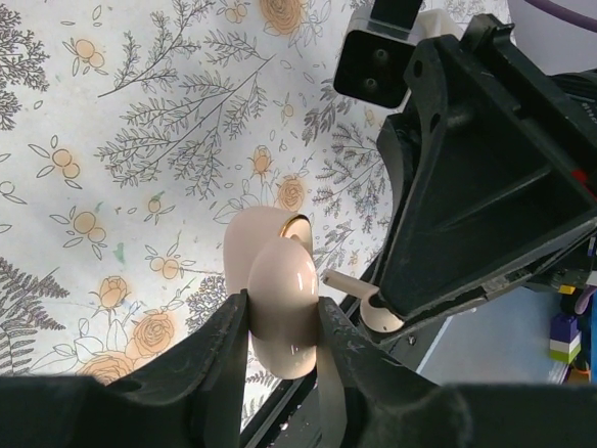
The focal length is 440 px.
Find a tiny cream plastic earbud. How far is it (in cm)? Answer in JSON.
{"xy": [376, 316], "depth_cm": 14.7}
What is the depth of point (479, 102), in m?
0.173
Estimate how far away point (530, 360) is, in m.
0.733
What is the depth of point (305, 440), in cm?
38.5
